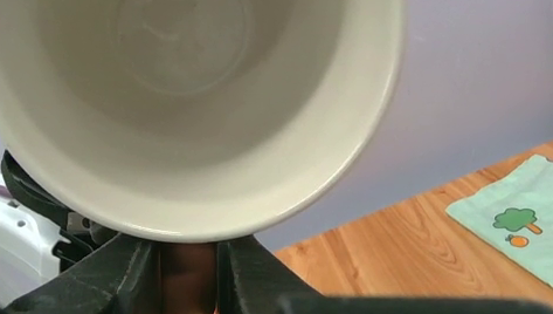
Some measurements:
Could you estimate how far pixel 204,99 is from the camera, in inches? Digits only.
6
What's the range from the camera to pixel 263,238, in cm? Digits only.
83
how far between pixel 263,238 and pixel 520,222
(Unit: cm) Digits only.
37
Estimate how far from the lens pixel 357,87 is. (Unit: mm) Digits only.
111
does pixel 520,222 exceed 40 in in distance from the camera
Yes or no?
No
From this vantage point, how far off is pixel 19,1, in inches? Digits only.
4
